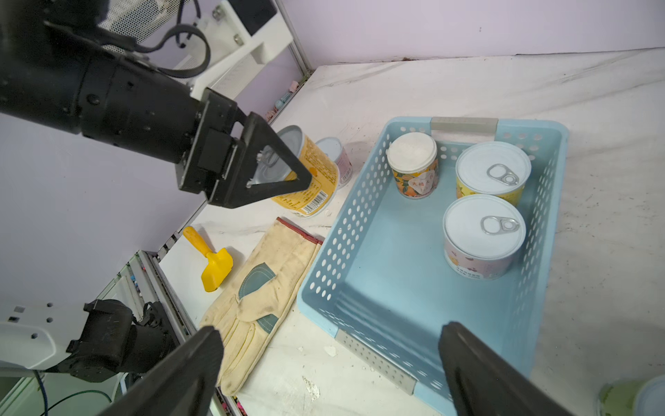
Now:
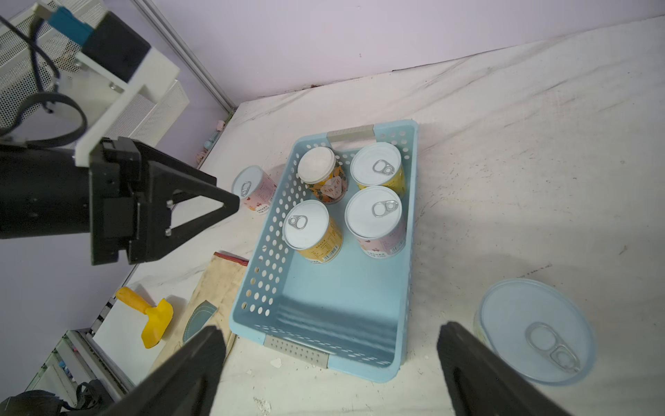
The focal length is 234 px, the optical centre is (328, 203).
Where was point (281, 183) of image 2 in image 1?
[368, 165]
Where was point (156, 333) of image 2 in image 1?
[215, 279]
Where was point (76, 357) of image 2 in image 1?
[144, 276]
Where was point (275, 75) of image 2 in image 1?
[365, 40]
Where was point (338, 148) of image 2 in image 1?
[439, 137]
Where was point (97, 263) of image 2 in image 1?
moved
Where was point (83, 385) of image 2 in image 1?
[149, 304]
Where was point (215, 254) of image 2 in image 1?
[278, 219]
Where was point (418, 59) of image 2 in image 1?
[560, 44]
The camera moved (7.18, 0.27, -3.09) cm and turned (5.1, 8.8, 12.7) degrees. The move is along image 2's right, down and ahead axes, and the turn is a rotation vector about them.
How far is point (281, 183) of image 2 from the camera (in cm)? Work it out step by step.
Same point in image 1: (368, 165)
Lens distortion: small
With the camera's turn undone = (368, 165) rotated by (-5.1, -8.8, -12.7) degrees = (325, 183)
Disparity in x = 325 - 281 = 44 px
Pixels from centre = 325 - 328 = -3 px
Depth = (focal length * move right - pixels from centre * move ahead) / disparity = (234 * 7.18 - (-3) * (-3.09)) / 44 = (1680.12 - 9.27) / 44 = 1670.85 / 44 = 38.0 cm
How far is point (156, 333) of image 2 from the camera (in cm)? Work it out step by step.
Same point in image 1: (215, 279)
Lens distortion: small, but non-square pixels can throw off triangulation
Depth by eye: about 42.3 cm
